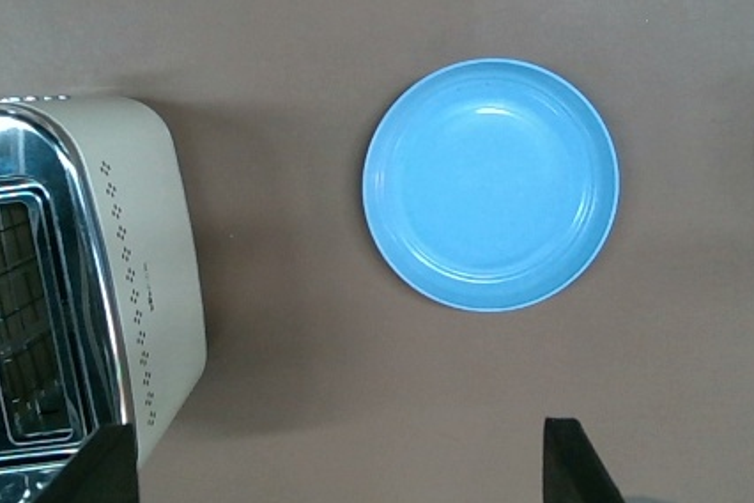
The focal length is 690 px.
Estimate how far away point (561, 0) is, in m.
0.54
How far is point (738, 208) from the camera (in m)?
0.56
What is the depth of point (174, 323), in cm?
47.5
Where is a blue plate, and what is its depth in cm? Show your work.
Location: (491, 176)
Opposite edges: (363, 185), (618, 185)
Size in pixels = 618 - 363 = 255 px
True size ≈ 19.9 cm
Depth = focal length × true size / size in pixels = 690 × 19.9 / 255 = 53.8 cm
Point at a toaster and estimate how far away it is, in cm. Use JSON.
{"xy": [11, 255], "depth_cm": 39.7}
